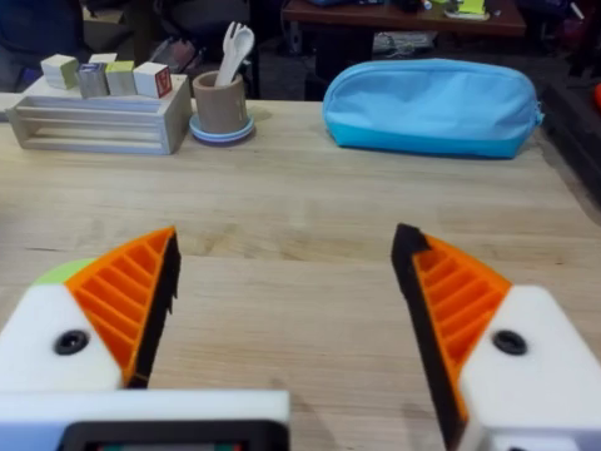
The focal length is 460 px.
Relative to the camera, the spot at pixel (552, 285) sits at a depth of 39.1 cm.
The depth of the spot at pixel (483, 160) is 53.3 cm.
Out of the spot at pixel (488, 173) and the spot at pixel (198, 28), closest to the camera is the spot at pixel (488, 173).
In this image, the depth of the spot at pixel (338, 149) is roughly 54.2 cm.
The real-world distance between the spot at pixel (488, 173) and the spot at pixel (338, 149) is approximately 16.8 cm.
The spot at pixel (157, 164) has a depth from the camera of 50.9 cm.
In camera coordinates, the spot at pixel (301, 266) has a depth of 39.7 cm.
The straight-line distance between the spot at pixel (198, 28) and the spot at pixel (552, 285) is 226.3 cm.
